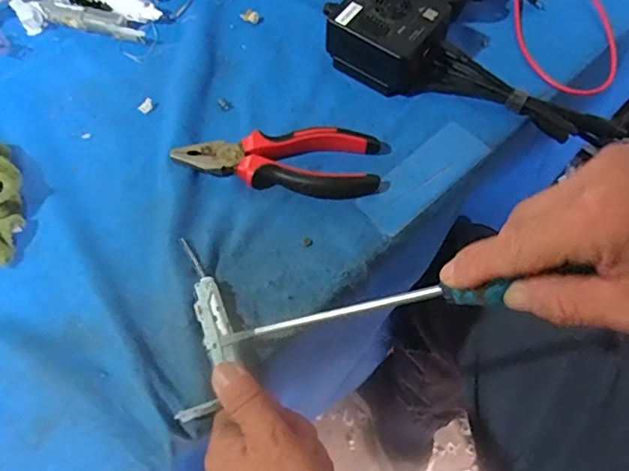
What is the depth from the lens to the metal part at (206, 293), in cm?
36.1
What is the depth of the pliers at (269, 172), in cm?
41.3
